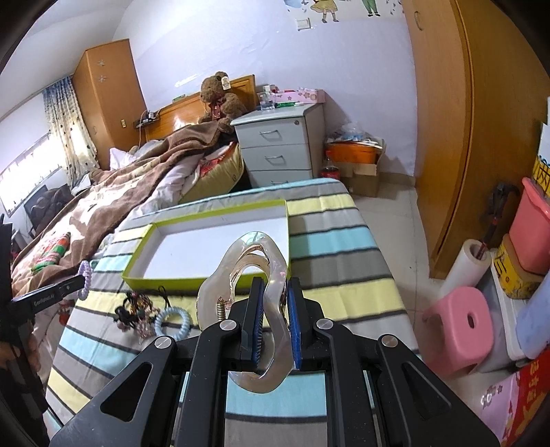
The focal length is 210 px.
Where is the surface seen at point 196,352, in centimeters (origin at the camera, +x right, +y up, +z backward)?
(-2.7, -4.2, -6.1)

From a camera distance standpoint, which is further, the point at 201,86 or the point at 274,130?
the point at 201,86

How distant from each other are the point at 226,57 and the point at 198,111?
530 mm

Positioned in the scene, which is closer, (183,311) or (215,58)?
(183,311)

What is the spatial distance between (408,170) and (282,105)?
0.94 m

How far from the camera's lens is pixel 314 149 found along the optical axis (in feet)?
3.41

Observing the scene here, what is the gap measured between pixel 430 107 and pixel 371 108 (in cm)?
50.7

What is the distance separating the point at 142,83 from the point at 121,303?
247.7 centimetres

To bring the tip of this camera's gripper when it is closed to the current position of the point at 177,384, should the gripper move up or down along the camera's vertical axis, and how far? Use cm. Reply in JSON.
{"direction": "down", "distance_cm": 1.9}

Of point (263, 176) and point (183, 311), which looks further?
point (263, 176)

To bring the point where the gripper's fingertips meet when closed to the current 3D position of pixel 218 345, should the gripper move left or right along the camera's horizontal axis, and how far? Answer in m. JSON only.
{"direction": "left", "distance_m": 0.021}

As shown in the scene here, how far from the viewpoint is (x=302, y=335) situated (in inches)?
2.90

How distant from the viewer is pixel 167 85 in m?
1.50

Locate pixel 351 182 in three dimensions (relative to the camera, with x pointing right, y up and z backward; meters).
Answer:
(0.466, 0.287, -1.181)

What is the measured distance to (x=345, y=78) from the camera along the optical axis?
1005 mm

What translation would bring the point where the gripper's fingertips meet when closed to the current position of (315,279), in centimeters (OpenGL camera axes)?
(5.2, -2.4, -12.9)

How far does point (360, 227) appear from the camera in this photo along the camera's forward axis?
31.4 centimetres

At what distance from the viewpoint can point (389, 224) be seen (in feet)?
3.30

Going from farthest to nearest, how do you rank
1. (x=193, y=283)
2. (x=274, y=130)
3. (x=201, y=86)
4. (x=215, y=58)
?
(x=215, y=58) > (x=201, y=86) > (x=274, y=130) > (x=193, y=283)

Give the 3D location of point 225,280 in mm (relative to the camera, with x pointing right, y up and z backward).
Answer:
(-28, -29, -119)

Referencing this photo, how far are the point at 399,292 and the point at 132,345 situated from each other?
0.86 m

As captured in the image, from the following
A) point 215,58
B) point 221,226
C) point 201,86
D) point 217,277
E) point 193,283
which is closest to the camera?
point 217,277

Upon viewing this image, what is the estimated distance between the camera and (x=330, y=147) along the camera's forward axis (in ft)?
3.74

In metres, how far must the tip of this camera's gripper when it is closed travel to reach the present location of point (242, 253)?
0.03

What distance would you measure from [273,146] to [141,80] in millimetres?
1973

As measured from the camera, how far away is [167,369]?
0.05m

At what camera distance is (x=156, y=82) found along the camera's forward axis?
1.51 metres
